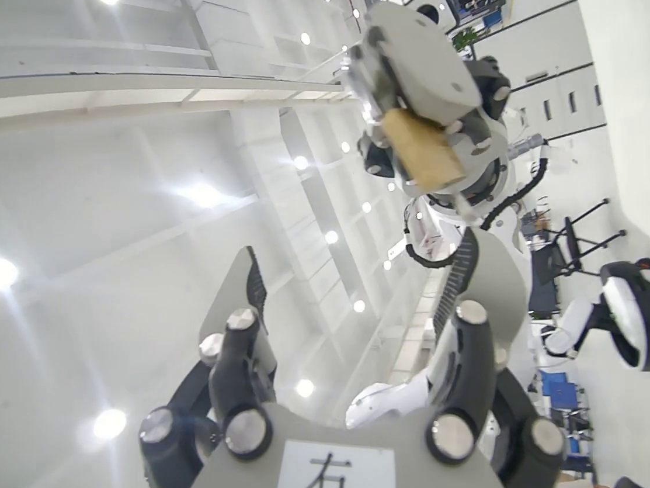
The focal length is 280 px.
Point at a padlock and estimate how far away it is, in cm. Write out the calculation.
Pixel: (423, 150)
Edges: (398, 108), (445, 187)
Size in pixels = sqrt((445 - 398)^2 + (187 - 108)^2) = 92 px
Actual size: about 3.5 cm
Distance from the camera = focal length * actual size / size in pixels = 280 * 3.5 / 92 = 10.7 cm
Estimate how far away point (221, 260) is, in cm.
337.4
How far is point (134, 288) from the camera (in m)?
2.644
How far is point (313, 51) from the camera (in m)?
4.697
